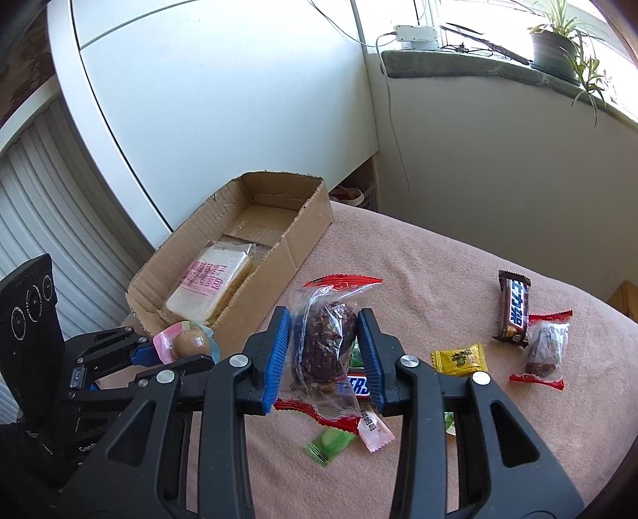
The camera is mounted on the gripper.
Quick one: depth of point (504, 254)? Answer: It's 61.0 centimeters away.
Work out which of point (136, 304) and point (501, 131) is closer to the camera. Answer: Closer: point (136, 304)
Roughly how far is point (136, 304) from point (136, 236) in the actual scene? Answer: Roughly 23.7 centimeters.
So how far is point (287, 254) from point (501, 131)? Answer: It's about 56.8 centimeters.
How far away from the viewer does point (412, 206) sit? Answer: It's about 76.7 centimeters away.
Next, the distance between point (331, 91) and point (412, 206). Answer: Roughly 45.4 centimeters.
Distance of point (287, 254) from the lens? Answer: 25.3 centimeters from the camera.
Compute the depth of point (136, 236) in camera coordinates. Answer: 39.9 centimeters, roughly.
